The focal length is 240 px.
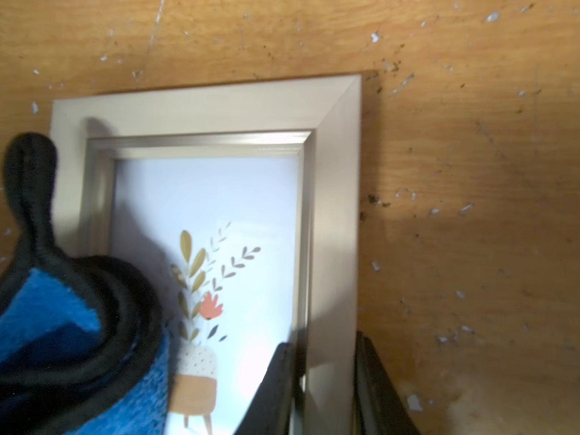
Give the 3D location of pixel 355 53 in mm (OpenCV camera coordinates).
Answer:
(30, -68, 107)

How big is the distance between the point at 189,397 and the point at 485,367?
0.119 m

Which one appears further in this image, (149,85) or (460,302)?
(149,85)

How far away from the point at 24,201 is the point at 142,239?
3.9cm

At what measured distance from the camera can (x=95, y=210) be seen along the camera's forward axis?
0.391ft

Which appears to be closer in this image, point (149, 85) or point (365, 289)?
point (365, 289)

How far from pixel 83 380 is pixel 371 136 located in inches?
5.22

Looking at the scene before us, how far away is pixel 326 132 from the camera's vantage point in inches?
3.67

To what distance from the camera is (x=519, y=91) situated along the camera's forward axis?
89mm

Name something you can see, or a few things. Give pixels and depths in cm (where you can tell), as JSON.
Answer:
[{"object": "glass", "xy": [207, 195]}, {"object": "wooden table", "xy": [509, 188], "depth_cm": 8.7}]

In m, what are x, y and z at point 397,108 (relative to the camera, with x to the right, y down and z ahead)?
(0.046, -0.043, 0.100)

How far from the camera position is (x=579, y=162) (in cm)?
8.2

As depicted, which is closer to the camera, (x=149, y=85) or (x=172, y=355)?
(x=172, y=355)

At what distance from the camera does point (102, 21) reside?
0.493 feet

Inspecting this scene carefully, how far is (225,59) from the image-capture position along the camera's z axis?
0.411ft

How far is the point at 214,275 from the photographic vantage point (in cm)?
11.0

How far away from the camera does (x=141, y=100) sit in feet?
0.369

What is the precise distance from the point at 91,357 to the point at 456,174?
5.72 inches
